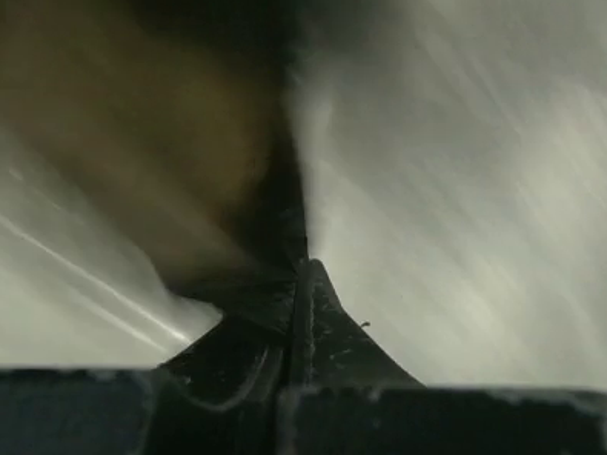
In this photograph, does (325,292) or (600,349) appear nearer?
(325,292)

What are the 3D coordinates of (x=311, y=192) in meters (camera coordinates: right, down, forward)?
(0.003, -0.013, 0.232)

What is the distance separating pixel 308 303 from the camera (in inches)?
4.38

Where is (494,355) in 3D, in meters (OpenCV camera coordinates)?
(0.076, 0.051, 0.239)

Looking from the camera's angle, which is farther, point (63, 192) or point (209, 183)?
point (63, 192)

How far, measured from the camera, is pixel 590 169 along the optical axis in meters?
0.20

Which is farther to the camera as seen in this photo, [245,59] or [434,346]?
[434,346]

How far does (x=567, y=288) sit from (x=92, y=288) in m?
0.20

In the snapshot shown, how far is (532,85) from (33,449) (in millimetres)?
200

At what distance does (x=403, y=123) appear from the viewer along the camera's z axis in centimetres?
21.5

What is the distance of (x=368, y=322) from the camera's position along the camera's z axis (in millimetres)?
247

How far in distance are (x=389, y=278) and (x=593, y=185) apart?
8.3 centimetres

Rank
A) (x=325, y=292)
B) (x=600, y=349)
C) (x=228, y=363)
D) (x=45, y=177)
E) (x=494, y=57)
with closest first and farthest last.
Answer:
(x=228, y=363), (x=325, y=292), (x=494, y=57), (x=600, y=349), (x=45, y=177)

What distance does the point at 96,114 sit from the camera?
229 mm

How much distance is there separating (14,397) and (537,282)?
21.6 cm

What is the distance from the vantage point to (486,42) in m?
0.20

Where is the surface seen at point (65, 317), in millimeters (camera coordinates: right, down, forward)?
(-110, 41, 285)

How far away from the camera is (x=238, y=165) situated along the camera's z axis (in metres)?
0.23

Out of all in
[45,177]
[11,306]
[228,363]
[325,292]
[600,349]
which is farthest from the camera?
[11,306]

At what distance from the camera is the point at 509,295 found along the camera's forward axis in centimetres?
22.8

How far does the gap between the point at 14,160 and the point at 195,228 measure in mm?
81

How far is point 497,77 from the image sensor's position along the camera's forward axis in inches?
7.92

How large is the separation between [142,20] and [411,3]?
0.09 m
